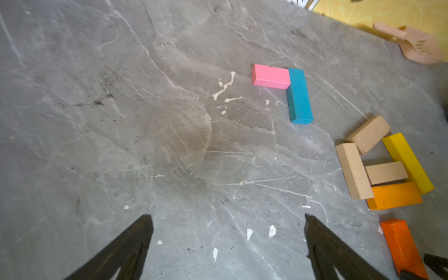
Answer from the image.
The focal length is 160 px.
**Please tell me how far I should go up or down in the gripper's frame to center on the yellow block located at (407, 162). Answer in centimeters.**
The gripper should go 6.1 cm down.

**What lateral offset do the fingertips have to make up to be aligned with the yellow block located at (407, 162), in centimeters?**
Maybe 29.1 cm right.

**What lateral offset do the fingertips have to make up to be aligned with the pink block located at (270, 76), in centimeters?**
Maybe 7.2 cm right.

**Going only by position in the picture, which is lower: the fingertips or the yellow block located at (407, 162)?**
The fingertips are lower in the picture.

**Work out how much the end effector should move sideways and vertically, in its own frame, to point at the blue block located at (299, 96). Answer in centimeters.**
Move 11.8 cm right and 2.8 cm up.

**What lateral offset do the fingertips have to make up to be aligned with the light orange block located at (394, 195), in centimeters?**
Maybe 24.5 cm right.

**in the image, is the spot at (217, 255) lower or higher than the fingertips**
The spot at (217, 255) is lower in the image.

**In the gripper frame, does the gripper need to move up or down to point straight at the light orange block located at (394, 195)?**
The gripper should go down.

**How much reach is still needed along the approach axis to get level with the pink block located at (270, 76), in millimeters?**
199 mm more.

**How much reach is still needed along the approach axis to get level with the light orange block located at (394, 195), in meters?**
Approx. 0.103 m.

